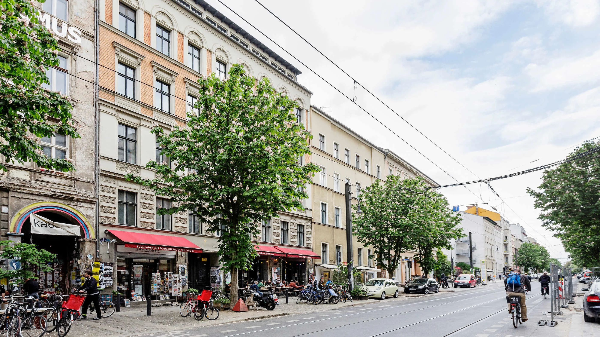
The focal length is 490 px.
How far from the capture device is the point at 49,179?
19641mm

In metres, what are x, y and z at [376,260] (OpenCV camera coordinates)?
(6.23, 7.49, 39.56)

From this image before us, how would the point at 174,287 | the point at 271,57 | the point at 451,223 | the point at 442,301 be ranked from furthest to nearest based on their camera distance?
the point at 451,223, the point at 271,57, the point at 442,301, the point at 174,287

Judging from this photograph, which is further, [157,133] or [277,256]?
[277,256]

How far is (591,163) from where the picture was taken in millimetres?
28766

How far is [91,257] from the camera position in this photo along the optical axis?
815 inches

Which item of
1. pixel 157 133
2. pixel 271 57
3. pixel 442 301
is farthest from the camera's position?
pixel 271 57

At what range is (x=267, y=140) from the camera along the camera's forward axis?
21141 millimetres

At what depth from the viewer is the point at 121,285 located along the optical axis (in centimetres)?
2272

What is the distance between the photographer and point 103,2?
23.5 metres

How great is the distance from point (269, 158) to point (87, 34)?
34.2 feet

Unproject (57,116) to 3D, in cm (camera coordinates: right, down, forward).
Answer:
(-666, -143, 1341)

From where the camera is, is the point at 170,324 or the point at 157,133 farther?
the point at 157,133

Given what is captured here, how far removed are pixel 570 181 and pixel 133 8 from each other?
87.3 ft

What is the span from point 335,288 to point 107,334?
54.8 ft

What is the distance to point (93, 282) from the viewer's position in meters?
16.5

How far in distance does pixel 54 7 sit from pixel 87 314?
42.1 feet

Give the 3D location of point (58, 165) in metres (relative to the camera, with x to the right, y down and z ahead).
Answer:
(-6.75, -0.07, 13.65)

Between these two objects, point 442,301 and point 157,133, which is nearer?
point 157,133

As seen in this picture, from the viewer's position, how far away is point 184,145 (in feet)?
67.6

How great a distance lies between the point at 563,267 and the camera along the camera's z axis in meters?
21.2

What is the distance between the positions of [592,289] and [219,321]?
12.9m

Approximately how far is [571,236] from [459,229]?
12.3 metres
